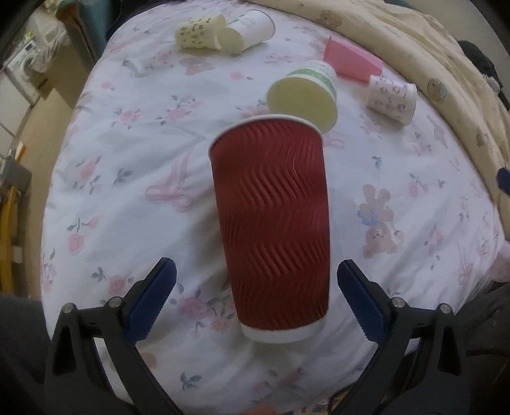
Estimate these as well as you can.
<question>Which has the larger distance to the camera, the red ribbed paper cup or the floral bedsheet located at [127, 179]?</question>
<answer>The floral bedsheet.</answer>
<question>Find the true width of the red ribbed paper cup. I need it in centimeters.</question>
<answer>Around 6.7 cm.</answer>
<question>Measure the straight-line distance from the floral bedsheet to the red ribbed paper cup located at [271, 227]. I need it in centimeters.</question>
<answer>Around 15.4 cm.</answer>
